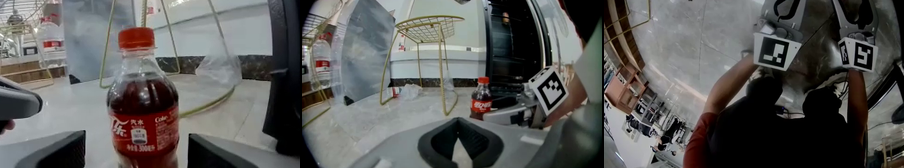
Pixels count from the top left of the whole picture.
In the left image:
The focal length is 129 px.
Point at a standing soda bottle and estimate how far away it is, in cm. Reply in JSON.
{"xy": [141, 103], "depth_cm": 8.1}
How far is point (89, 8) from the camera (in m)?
0.75
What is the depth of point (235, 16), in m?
0.42
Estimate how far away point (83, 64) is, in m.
0.76
